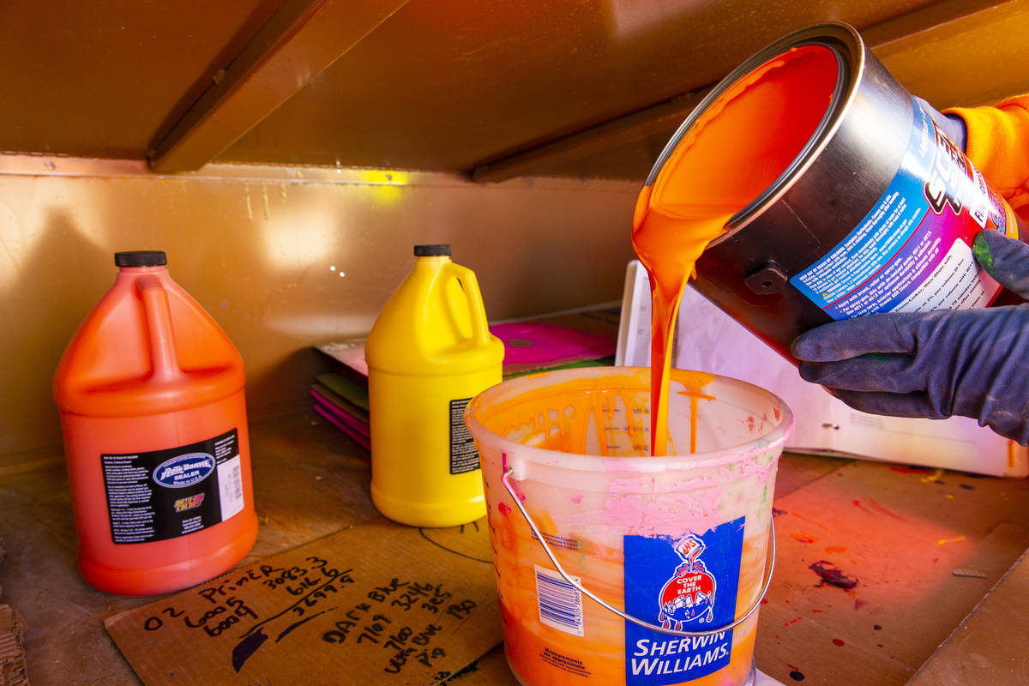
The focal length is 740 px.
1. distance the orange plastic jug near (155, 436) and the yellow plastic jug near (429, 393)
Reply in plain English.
I'd say 25 cm.
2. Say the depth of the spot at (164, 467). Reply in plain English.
62 cm, roughly.
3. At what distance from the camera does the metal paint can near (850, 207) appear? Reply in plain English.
Approximately 43 cm.
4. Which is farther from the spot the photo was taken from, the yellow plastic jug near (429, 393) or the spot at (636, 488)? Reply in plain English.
Probably the yellow plastic jug near (429, 393).
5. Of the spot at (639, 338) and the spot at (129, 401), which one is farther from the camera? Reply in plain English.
The spot at (639, 338) is deeper.
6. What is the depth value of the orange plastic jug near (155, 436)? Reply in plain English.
The depth is 62 cm.
